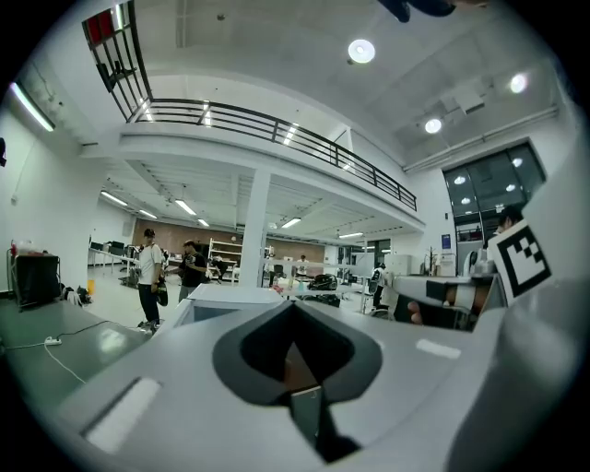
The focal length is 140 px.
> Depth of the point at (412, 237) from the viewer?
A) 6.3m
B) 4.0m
B) 4.0m
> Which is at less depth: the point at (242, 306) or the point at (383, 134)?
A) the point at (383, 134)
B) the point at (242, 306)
B) the point at (242, 306)
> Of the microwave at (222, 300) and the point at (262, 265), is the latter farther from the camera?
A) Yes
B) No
A) Yes
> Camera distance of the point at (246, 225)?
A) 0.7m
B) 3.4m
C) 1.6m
C) 1.6m
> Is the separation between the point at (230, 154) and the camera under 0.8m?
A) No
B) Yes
A) No
